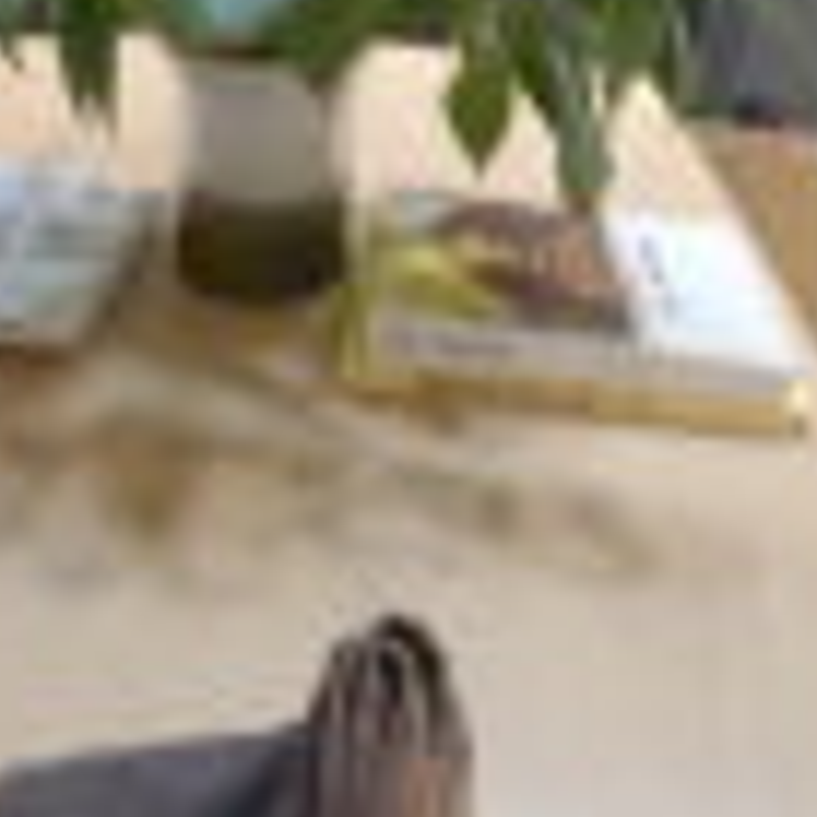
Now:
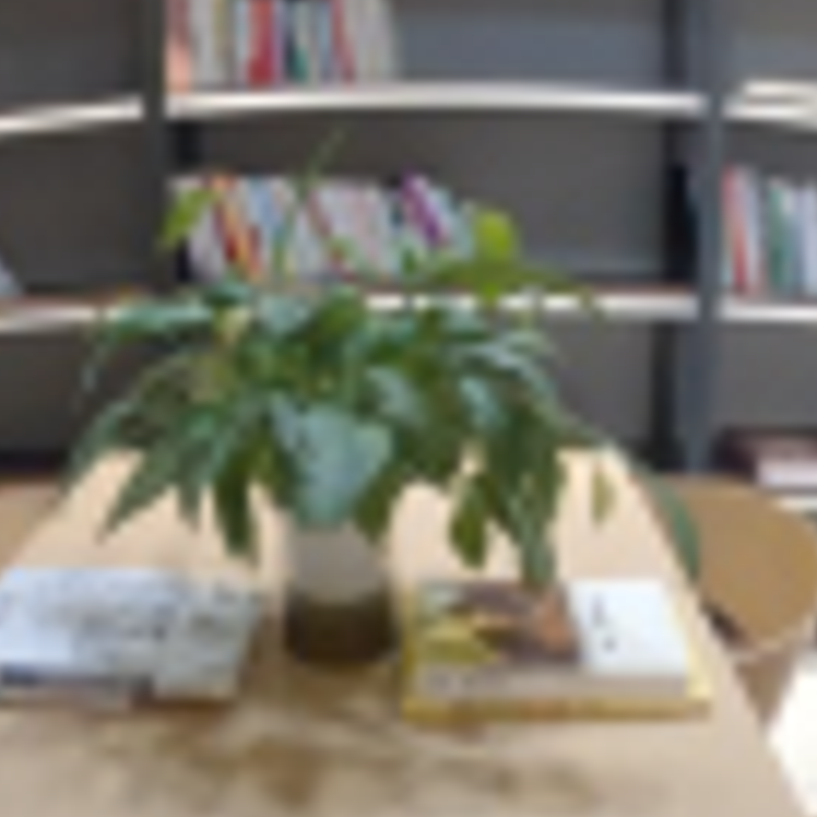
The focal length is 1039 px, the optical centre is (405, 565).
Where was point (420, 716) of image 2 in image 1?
[368, 390]
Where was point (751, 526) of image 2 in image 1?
[815, 201]
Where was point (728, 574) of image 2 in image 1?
[779, 249]
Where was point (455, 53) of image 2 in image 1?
out of view
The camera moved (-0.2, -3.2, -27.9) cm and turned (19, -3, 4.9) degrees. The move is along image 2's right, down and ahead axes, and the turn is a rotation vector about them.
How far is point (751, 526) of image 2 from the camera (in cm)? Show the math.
Match in image 1: (815, 201)
Lens distortion: too large to triangulate
Depth by eye ≈ 119.7 cm
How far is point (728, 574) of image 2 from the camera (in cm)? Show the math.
Match in image 1: (779, 249)
Lens distortion: too large to triangulate
Depth by eye ≈ 122.0 cm
